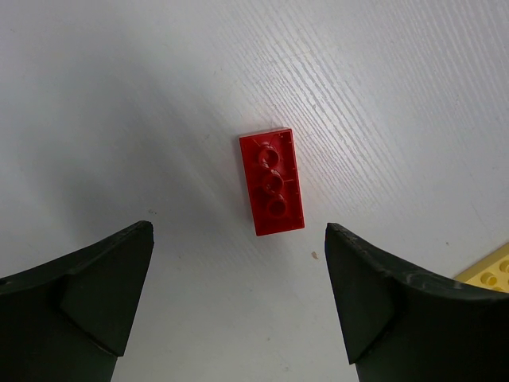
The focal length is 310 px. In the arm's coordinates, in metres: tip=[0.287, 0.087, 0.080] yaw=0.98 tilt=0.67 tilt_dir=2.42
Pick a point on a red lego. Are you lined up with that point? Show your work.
Red lego: at (267, 151)
Going straight down, the gripper lands at: (231, 195)
Offset right in the picture ≈ 0.021 m
Offset up in the picture ≈ 0.032 m
Picture right, in the arm's axes = (cos(yaw), sin(yaw)) = (cos(0.98), sin(0.98)) = (0.557, 0.830)
Picture up, in the arm's axes = (-sin(yaw), cos(yaw)) = (-0.830, 0.557)
Move = offset right · picture right + offset up · picture up = 0.021 · (0.557, 0.830) + 0.032 · (-0.830, 0.557) = (-0.015, 0.035) m
Goal = tip + move = (0.287, 0.087) + (-0.015, 0.035) = (0.272, 0.122) m
Length of the move = √((-0.015)² + 0.035²) = 0.038 m
Lined up (within 0.02 m)? 0.038 ≥ 0.02, so no
